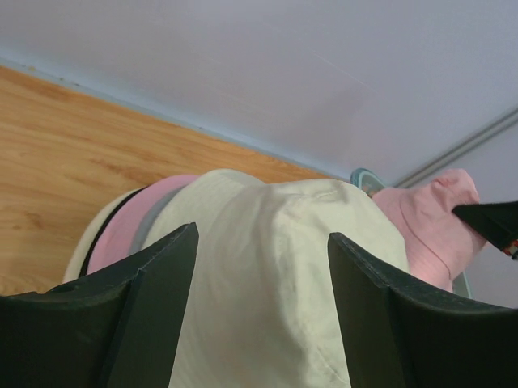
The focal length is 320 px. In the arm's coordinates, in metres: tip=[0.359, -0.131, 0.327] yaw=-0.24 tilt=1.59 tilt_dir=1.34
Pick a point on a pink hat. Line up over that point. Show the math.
Pink hat: at (441, 244)
Spot straight below the gripper: (108, 366)
Offset right in the picture ≈ 0.335 m
Offset up in the picture ≈ 0.156 m
Picture right, in the arm's axes = (cos(yaw), sin(yaw)) = (cos(-0.24), sin(-0.24)) = (0.971, -0.238)
Picture up, in the arm's axes = (-sin(yaw), cos(yaw)) = (0.238, 0.971)
Move = offset right * picture right + offset up * picture up = 0.335 * (0.971, -0.238) + 0.156 * (0.238, 0.971) = (0.362, 0.072) m
Goal = tip + move = (0.359, -0.131) + (0.362, 0.072) = (0.721, -0.059) m
Distance to move = sqrt(0.362^2 + 0.072^2) = 0.369 m
Lined up already (within 0.02 m)? 0.369 >= 0.02, so no
